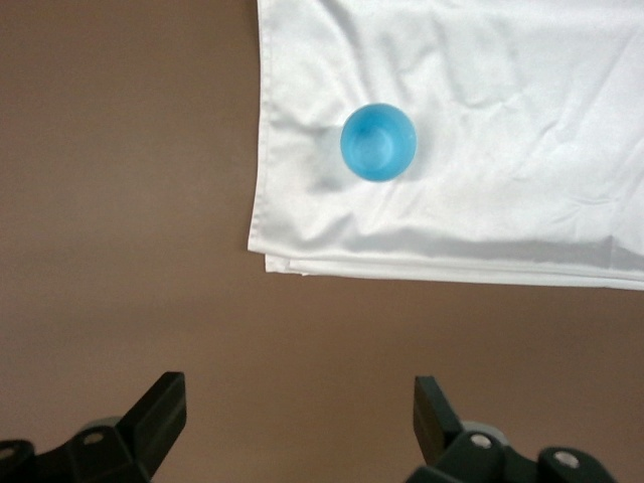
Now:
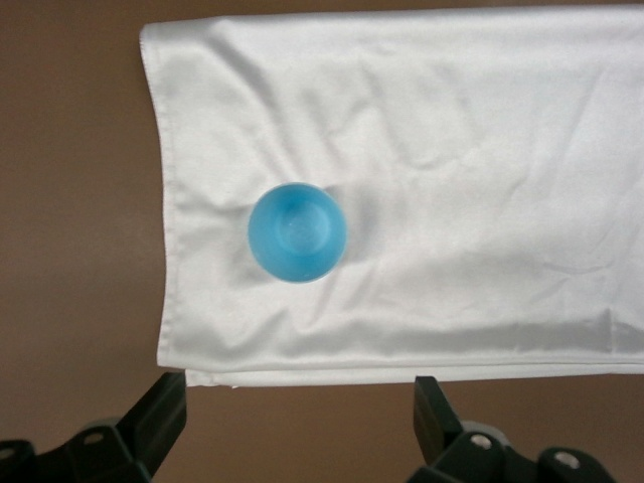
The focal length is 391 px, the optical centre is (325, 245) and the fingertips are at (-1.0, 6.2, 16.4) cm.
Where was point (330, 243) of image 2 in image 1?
[395, 161]
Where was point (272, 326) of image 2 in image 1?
[340, 226]
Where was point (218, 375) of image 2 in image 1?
[294, 262]
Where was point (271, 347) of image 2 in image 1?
[338, 242]
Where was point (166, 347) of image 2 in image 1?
[255, 235]
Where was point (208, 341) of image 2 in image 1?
[288, 234]
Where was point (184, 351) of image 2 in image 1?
[269, 240]
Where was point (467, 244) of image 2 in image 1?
[502, 172]
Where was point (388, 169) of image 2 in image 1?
[445, 105]
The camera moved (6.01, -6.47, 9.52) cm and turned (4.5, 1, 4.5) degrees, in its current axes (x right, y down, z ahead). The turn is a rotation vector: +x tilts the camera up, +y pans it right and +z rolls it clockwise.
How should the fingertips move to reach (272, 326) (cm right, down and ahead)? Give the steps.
Match in image 1: (340, 226)
Lens distortion: small
Without the rotation = (340, 226) rotated by (-4.5, -1, -4.5) degrees = (333, 256)
Parallax in y = 256 - 326 = -70 px
Pixels from centre = 256 - 245 = 11 px
Depth = (focal length * move down - pixels from centre * move ahead) / parallax = (391 * (-6.47) - 11 * 9.52) / (-70) = (-2529.77 - 104.72) / (-70) = -2634.49 / (-70) = 37.6 cm
Right of the camera = (x - centre x) * depth / focal length = (272 - 325) * 37.6 / 391 = -5.1 cm
Down from the camera = (y - centre y) * depth / focal length = (326 - 245) * 37.6 / 391 = 7.8 cm
From the fingertips = (right, down, depth) - fingertips = (-5.1, 7.8, 37.6) - (-1.0, 6.2, 16.4) = (-4.1, 1.6, 21.2) cm
If I closed now, would that point be between the fingertips? no
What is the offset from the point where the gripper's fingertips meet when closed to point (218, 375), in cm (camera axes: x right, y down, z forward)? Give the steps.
Match in image 1: (294, 262)
Lens distortion: small
Without the rotation = (294, 262) rotated by (-4.5, -1, -4.5) degrees = (290, 296)
Parallax in y = 296 - 375 = -79 px
Pixels from centre = 296 - 245 = 51 px
Depth = (focal length * move down - pixels from centre * move ahead) / parallax = (391 * (-6.47) - 51 * 9.52) / (-79) = (-2529.77 - 485.52) / (-79) = -3015.29 / (-79) = 38.2 cm
Right of the camera = (x - centre x) * depth / focal length = (218 - 325) * 38.2 / 391 = -10.5 cm
Down from the camera = (y - centre y) * depth / focal length = (375 - 245) * 38.2 / 391 = 12.7 cm
From the fingertips = (right, down, depth) - fingertips = (-10.5, 12.7, 38.2) - (-1.0, 6.2, 16.4) = (-9.5, 6.5, 21.8) cm
If I closed now, would that point be between the fingertips? no
